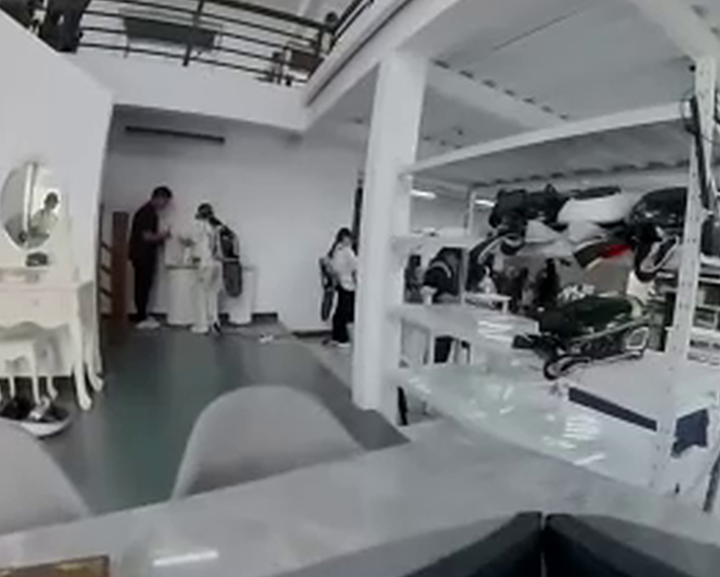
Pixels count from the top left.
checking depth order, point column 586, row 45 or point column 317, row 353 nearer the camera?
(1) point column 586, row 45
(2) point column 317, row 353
(1) point column 586, row 45
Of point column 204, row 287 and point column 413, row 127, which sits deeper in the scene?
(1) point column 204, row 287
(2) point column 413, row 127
(1) point column 204, row 287
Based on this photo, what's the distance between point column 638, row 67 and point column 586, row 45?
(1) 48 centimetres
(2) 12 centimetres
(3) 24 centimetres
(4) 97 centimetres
(1) 48 centimetres
